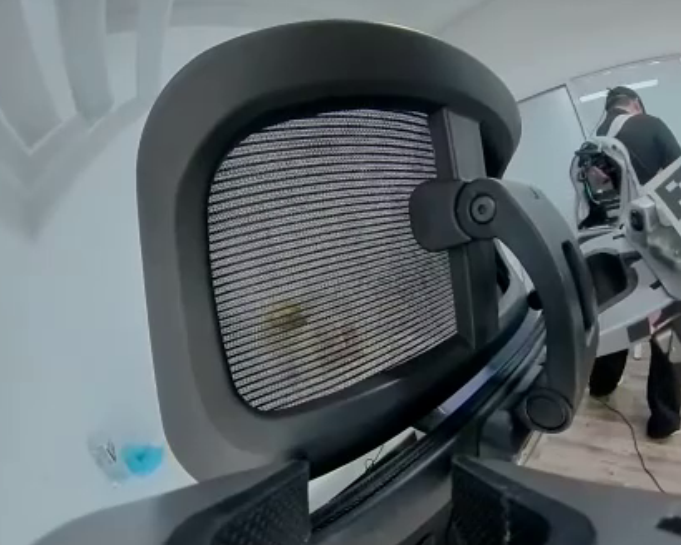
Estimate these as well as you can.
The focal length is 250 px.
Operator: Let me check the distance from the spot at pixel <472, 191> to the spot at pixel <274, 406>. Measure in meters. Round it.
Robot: 0.13m
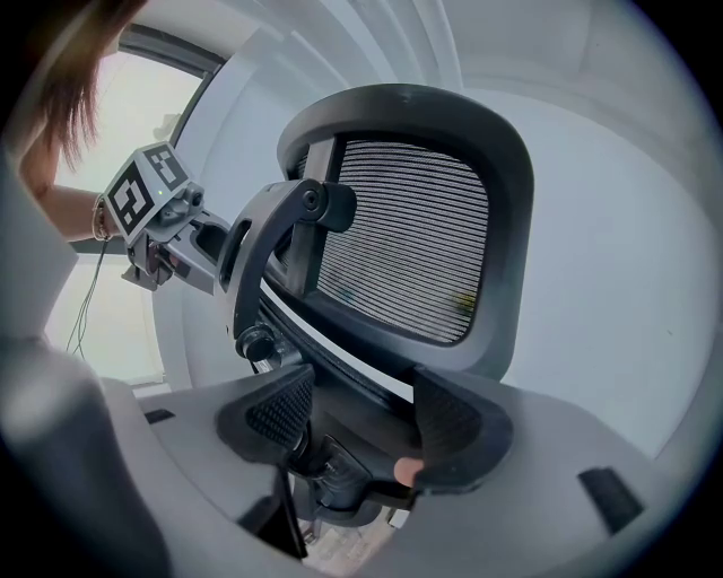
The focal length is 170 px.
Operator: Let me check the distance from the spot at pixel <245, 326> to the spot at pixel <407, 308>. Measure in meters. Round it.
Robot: 0.11m
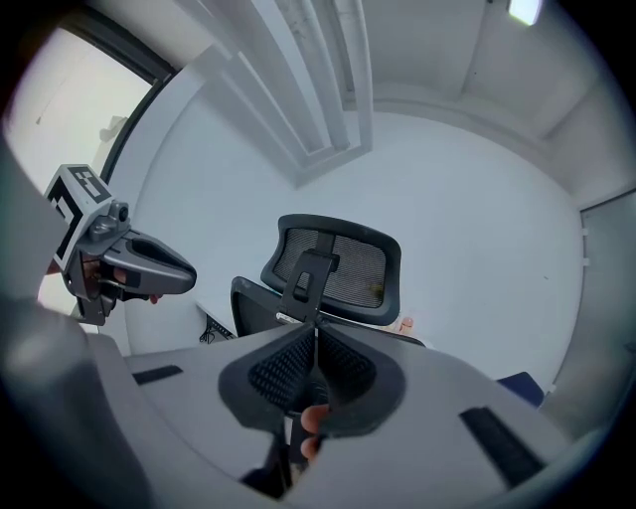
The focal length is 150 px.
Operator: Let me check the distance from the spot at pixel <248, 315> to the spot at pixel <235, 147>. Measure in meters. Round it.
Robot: 0.77m
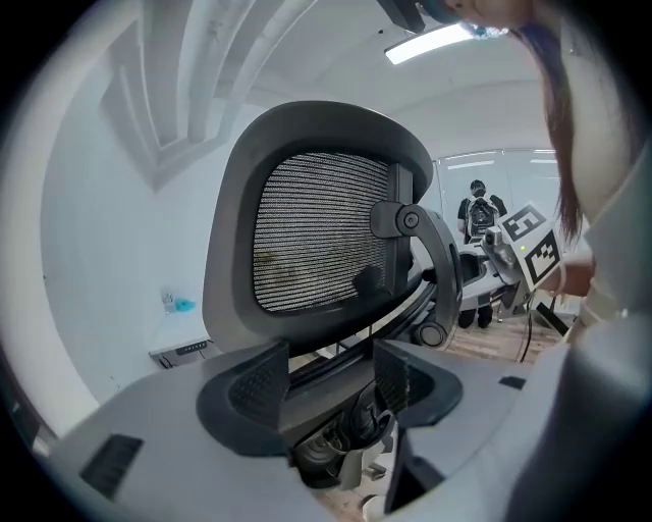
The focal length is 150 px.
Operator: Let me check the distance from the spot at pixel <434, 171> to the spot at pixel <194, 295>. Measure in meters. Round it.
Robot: 3.38m
